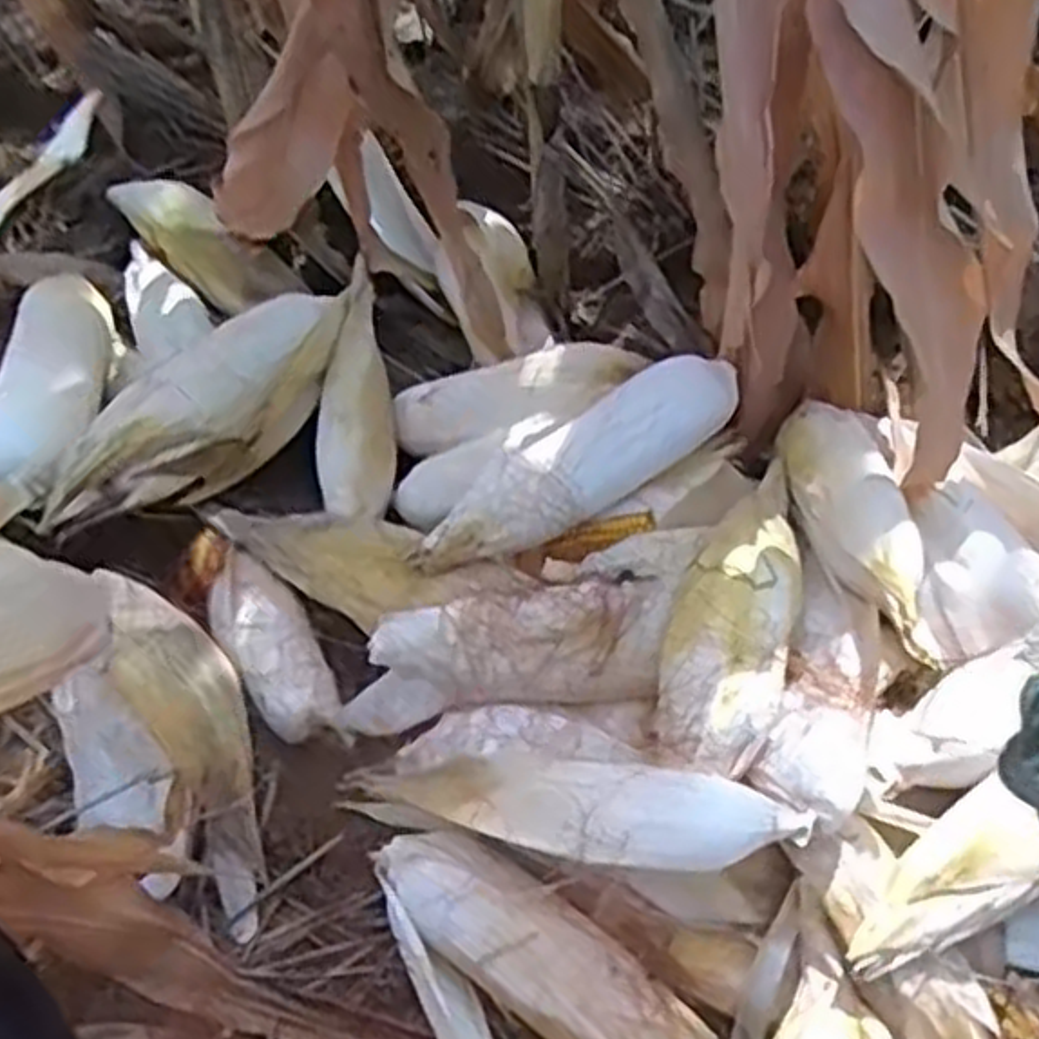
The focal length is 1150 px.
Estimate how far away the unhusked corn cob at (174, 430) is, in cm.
86.6
